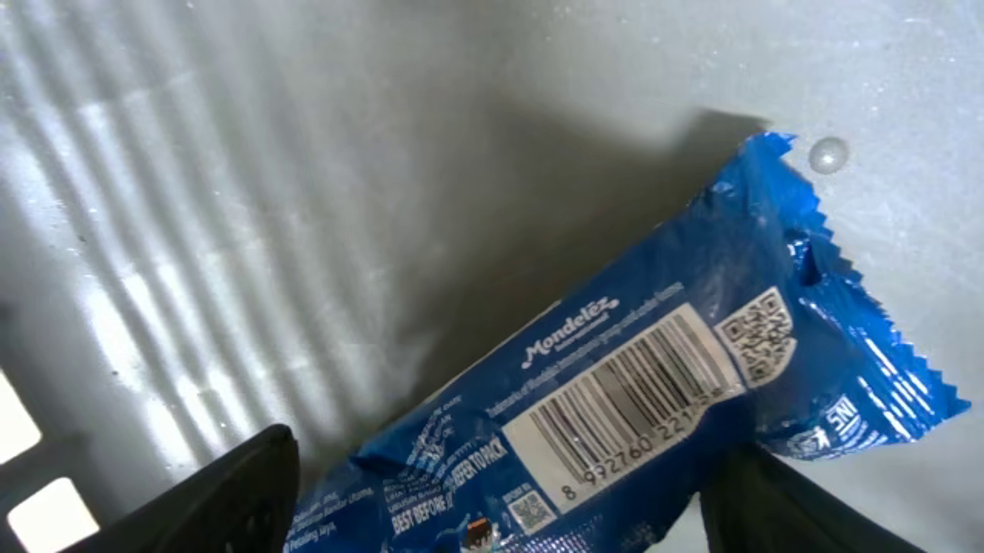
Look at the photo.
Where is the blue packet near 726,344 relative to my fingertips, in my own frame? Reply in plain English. 3.8 centimeters to the right, 2.8 centimeters up and 0.5 centimeters back in the gripper frame.
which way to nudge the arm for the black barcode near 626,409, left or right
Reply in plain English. Pretty sure it's right.
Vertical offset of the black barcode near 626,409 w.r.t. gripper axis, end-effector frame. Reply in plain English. I'd say 1.6 centimeters up.
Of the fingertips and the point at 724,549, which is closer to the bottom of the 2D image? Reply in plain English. The point at 724,549 is nearer the bottom of the 2D image than the fingertips.
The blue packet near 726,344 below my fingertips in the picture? No.
